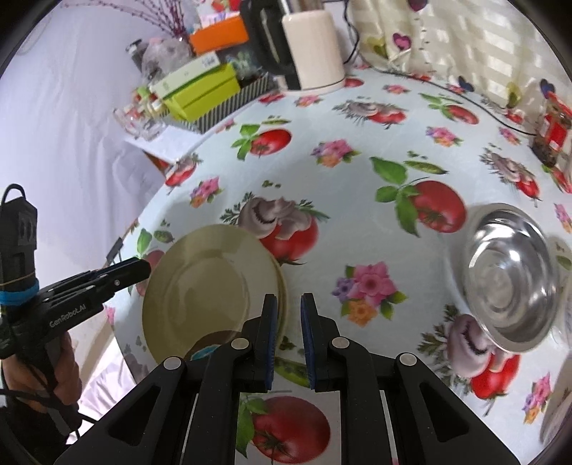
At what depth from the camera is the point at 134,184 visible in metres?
0.883

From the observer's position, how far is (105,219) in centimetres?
83.3

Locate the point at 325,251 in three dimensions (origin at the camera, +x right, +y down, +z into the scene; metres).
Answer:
(0.036, 0.007, 0.195)

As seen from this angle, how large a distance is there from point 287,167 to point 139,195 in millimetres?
1019

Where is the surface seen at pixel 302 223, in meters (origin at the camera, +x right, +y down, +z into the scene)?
(0.017, -0.020, 0.216)

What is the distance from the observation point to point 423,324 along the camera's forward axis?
140 millimetres

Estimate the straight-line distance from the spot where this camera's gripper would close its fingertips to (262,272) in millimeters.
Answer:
54

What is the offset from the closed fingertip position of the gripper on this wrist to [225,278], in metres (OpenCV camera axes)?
(-0.054, -0.005, 0.061)

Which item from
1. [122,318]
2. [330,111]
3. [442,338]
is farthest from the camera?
[330,111]

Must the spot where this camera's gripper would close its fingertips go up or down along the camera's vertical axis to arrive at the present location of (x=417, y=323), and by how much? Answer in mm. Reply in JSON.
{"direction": "down", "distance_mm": 27}

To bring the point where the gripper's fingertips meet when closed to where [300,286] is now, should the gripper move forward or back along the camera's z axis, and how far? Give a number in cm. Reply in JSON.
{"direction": "forward", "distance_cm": 5.7}

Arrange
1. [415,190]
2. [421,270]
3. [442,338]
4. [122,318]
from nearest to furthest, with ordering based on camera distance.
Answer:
[442,338], [421,270], [415,190], [122,318]

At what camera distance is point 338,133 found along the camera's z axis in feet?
0.890

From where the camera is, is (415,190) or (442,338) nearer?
(442,338)

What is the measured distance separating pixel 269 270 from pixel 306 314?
3.13 inches

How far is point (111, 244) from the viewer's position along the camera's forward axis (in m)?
0.908

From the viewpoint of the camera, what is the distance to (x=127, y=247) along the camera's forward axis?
0.964ft

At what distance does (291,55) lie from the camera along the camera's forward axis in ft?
0.924

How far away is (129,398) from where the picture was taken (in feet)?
0.144

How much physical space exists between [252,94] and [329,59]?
0.637 feet

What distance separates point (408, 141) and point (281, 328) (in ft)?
0.879

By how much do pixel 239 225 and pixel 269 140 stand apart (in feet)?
0.501

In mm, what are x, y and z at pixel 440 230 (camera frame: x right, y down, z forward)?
(146, -12, 170)

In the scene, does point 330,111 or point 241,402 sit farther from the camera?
point 330,111

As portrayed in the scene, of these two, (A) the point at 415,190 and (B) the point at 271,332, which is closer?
(B) the point at 271,332

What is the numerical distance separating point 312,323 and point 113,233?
4.005 feet

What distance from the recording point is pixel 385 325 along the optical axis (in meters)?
0.150
